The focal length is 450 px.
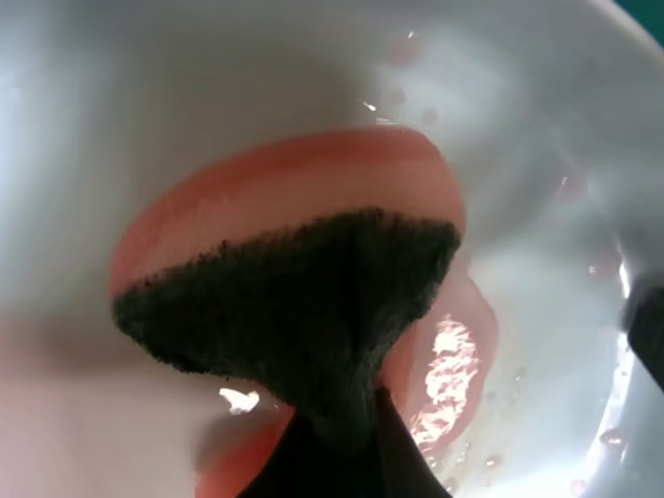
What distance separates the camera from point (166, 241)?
0.256 feet

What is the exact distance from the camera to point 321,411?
7.6 centimetres

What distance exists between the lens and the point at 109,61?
0.229 ft

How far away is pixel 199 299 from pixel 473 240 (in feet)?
0.16

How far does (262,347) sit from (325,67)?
4.8 cm

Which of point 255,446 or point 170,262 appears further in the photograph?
point 255,446

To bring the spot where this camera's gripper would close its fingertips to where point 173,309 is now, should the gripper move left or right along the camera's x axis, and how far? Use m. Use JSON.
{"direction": "left", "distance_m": 0.028}

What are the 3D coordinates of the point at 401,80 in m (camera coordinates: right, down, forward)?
(0.012, -0.029, 0.077)

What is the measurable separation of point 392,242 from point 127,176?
46mm

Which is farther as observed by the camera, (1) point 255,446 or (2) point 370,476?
(1) point 255,446

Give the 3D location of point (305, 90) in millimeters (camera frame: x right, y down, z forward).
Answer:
(-4, -27, 76)

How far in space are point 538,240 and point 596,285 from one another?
0.057 ft

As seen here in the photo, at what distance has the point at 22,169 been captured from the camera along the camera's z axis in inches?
2.88

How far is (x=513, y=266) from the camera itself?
0.09 meters

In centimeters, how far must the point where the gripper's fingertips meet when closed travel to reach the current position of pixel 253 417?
1.9

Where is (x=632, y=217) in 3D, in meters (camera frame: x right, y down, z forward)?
(0.057, -0.006, 0.083)

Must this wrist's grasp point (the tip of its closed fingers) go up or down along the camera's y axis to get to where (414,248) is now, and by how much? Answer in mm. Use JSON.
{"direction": "up", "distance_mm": 34}

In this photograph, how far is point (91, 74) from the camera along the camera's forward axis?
0.07 meters

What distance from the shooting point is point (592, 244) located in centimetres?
8.6

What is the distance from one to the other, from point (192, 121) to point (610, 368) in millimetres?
99

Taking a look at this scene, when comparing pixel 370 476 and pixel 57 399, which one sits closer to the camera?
pixel 370 476

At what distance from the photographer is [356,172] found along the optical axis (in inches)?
3.03

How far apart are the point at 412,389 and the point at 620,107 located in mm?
68

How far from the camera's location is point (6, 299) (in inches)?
3.15

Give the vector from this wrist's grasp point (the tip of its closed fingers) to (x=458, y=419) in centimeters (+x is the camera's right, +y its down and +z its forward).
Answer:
(2.7, 0.5, 0.5)
